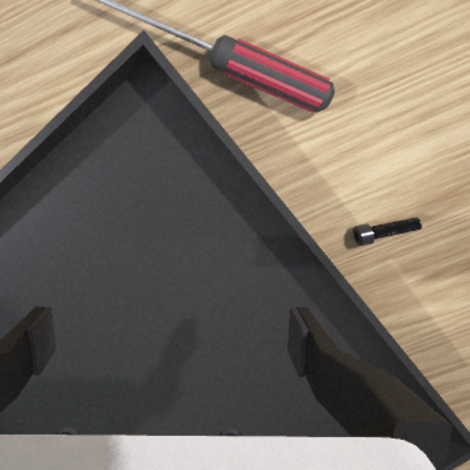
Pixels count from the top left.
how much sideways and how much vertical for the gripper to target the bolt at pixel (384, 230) right by 11.8 centimeters and up by 1.8 centimeters
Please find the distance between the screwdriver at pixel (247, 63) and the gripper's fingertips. roughly 13.3 centimeters
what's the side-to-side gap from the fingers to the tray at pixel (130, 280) left by 3.1 centimeters
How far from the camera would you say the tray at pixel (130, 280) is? roughly 22.5 centimeters
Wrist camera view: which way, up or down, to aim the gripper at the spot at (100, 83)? up
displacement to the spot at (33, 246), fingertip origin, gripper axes left by 9.1 centimeters, up by 0.4 centimeters and forward by 8.6 centimeters
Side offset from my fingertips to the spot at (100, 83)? left by 3.7 centimeters
